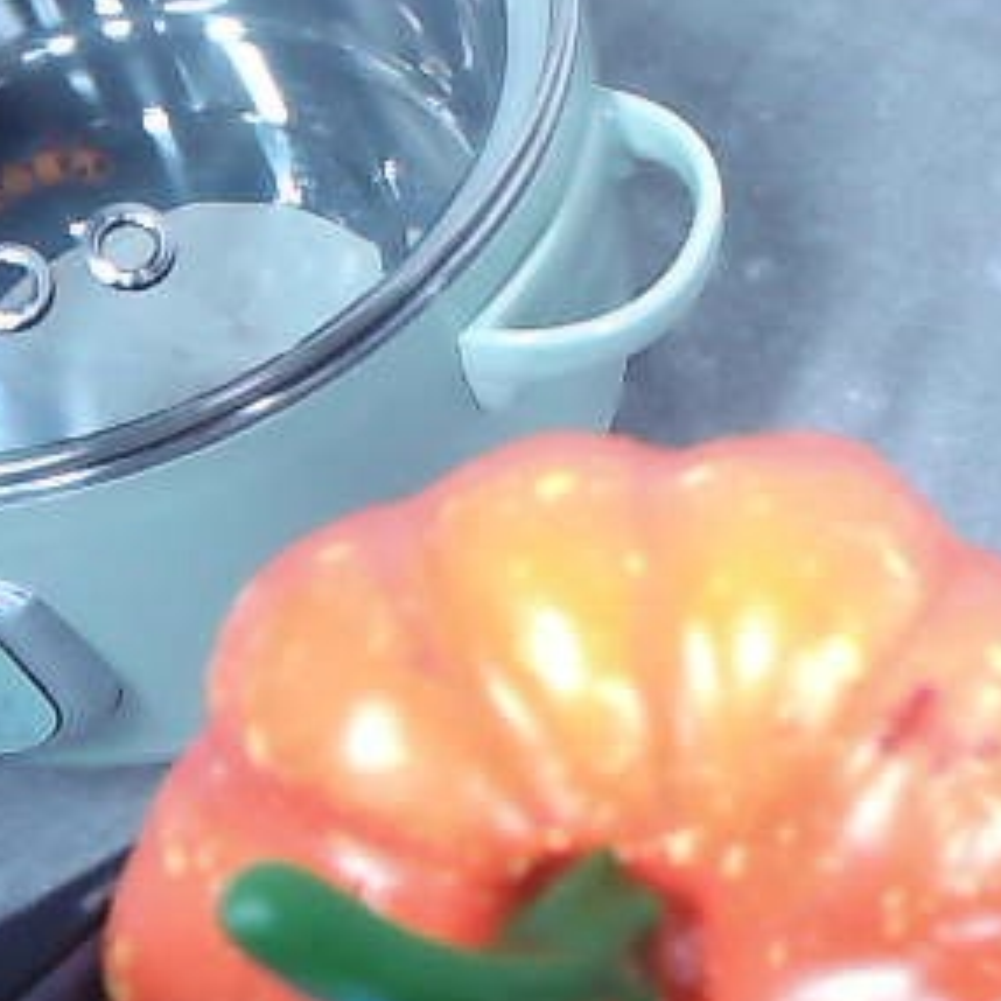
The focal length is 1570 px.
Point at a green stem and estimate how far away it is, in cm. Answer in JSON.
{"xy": [558, 981], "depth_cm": 8.4}
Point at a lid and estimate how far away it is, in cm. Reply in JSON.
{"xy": [5, 278], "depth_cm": 28.0}
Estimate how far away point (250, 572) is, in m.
0.315
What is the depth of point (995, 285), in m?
0.466
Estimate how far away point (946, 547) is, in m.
0.105
